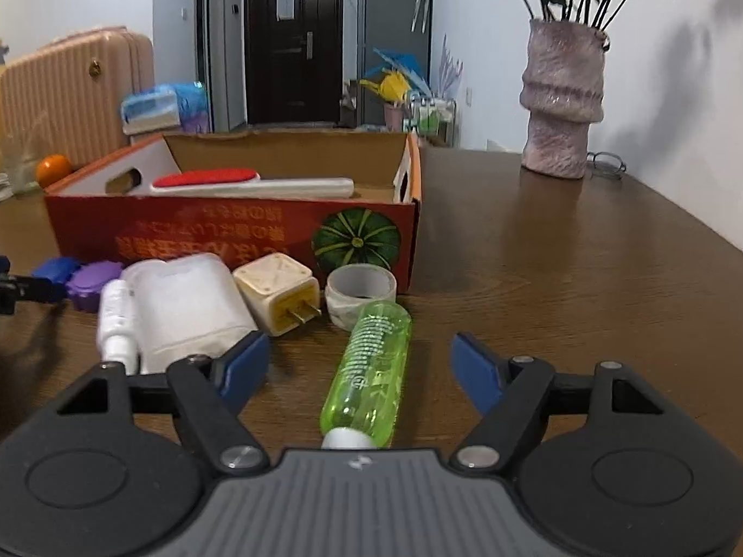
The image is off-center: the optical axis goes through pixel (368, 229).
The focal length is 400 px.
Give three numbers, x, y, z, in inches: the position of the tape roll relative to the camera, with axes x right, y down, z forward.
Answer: (0.0, 1.1, 10.3)
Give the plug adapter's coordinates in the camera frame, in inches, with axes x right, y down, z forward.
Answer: (-1.9, 1.1, 9.3)
